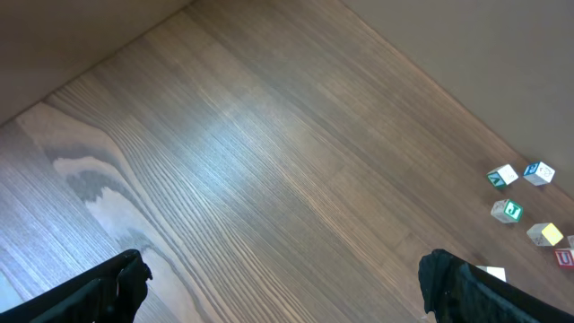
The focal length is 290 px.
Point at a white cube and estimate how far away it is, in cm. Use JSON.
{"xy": [539, 173], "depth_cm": 54.1}
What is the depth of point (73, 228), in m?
0.471
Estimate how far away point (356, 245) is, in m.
0.501
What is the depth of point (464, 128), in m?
0.589
